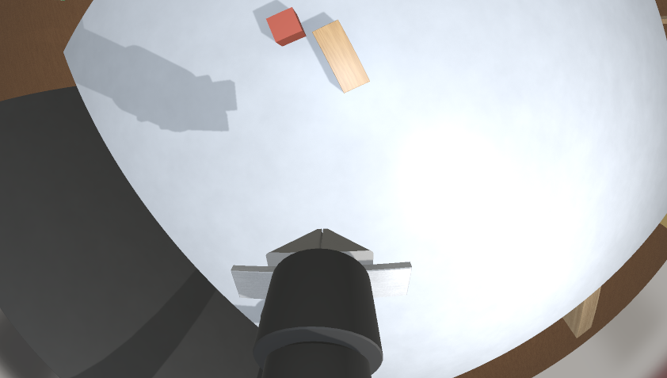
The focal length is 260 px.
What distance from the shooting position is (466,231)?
0.353 meters

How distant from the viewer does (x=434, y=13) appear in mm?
247

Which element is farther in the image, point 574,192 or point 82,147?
point 82,147

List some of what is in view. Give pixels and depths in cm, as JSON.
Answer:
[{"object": "block", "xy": [341, 56], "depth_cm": 25.4}, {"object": "cube", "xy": [286, 27], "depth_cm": 23.8}]

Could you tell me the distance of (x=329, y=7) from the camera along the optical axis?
9.96 inches

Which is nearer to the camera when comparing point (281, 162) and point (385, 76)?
point (385, 76)

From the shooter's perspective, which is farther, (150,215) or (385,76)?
(150,215)

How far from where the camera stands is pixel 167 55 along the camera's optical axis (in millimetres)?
275

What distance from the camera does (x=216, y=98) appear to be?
0.978 ft

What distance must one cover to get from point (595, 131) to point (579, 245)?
0.777ft

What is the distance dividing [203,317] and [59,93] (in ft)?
2.051

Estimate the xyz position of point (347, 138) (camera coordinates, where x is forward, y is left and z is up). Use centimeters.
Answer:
(31.2, -1.7, 6.1)

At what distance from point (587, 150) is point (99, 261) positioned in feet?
2.874

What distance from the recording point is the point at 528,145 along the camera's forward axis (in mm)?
298

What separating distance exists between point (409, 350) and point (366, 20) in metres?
0.593

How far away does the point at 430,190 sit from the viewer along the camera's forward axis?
1.088ft

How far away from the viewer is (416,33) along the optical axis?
25.9cm

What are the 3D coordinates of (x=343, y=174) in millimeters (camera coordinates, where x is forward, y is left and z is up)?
(329, -13, 18)
